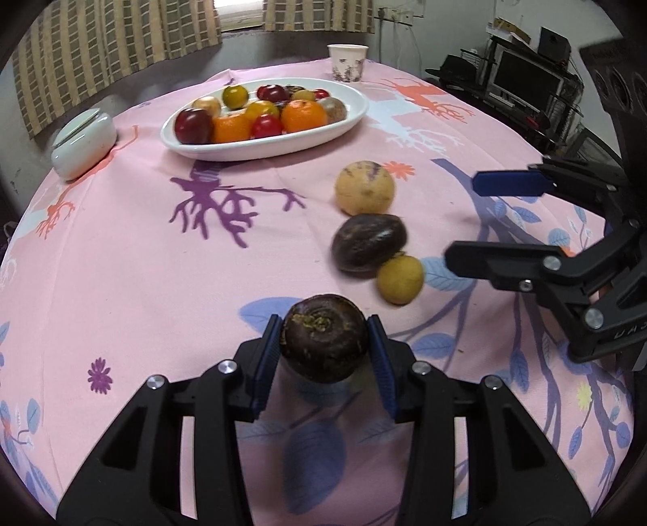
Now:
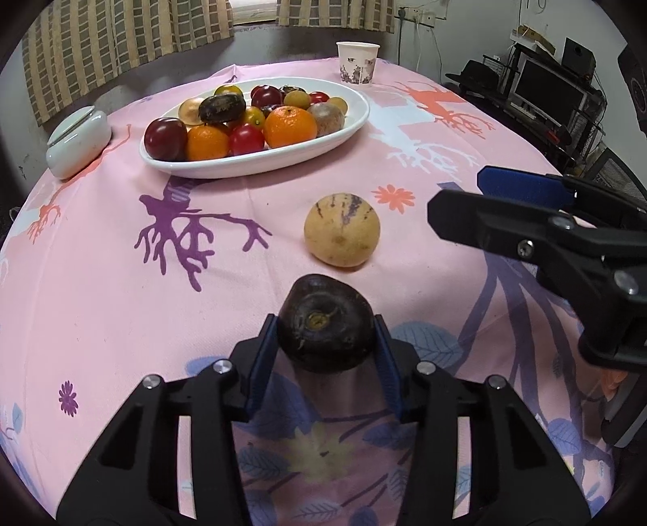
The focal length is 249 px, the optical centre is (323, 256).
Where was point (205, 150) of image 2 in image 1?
[231, 137]
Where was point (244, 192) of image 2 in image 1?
[271, 170]
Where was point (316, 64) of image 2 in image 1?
[305, 66]
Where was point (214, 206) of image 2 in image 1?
[245, 182]
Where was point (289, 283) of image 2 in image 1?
[326, 233]
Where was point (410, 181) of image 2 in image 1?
[408, 158]
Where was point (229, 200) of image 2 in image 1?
[258, 177]
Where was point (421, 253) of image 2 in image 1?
[426, 209]
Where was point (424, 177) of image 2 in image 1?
[419, 155]
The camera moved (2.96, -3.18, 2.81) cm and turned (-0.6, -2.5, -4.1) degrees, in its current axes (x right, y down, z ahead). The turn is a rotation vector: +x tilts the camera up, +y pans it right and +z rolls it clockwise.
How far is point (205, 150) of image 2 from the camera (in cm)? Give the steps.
Same point in image 1: (231, 137)
Lens distortion: too large to triangulate
Estimated depth: about 18.0 cm
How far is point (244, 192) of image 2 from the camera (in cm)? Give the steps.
Same point in image 1: (271, 170)
Lens distortion: small
Corrected for the turn = (271, 170) rotated by (0.6, 2.5, 4.1) degrees = (288, 165)
Parallax in x = 288 - 244 = 44 px
Pixels from centre = 288 - 323 = -35 px
Depth = (focal length * move right - pixels from centre * move ahead) / parallax = (249 * 2.96 - (-35) * 2.81) / 44 = (737.04 - (-98.35)) / 44 = 835.39 / 44 = 19.0 cm
